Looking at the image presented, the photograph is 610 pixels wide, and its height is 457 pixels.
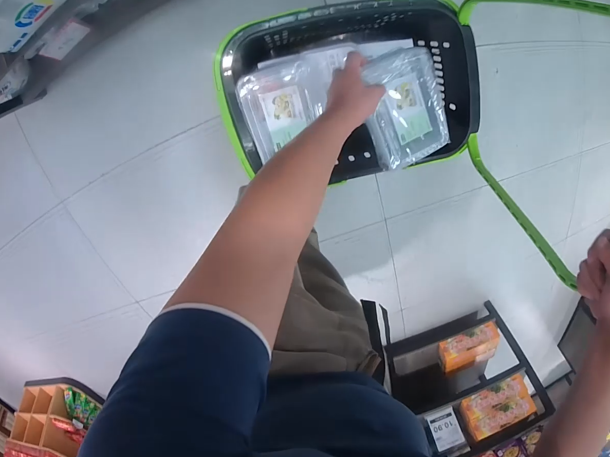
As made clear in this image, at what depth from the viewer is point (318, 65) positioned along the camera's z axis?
1.750 feet

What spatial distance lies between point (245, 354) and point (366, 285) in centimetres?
131.7

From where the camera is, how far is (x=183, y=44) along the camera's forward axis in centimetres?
78.0

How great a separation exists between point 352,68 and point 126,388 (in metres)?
0.47

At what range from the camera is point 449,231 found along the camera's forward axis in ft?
4.63

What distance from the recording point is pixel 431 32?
1.957ft

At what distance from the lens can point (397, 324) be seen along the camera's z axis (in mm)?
1659

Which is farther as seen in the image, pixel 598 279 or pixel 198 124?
pixel 198 124

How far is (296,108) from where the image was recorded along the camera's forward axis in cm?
53.2

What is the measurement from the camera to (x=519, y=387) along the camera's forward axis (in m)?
1.24

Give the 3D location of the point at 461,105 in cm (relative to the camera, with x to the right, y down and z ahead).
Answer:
(34.8, -28.1, 60.7)

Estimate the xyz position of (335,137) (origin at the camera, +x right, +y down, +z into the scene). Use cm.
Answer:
(3.5, -10.8, 36.2)

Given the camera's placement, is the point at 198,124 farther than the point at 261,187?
Yes

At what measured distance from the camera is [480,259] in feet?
5.23

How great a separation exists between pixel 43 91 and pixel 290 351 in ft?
4.02

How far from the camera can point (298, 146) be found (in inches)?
13.00

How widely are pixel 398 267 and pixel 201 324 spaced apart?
53.81 inches

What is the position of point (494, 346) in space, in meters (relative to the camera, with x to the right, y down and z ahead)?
(1.158, 0.719, 1.575)

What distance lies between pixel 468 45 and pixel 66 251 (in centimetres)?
173.5

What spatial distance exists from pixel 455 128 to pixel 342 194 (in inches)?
22.89
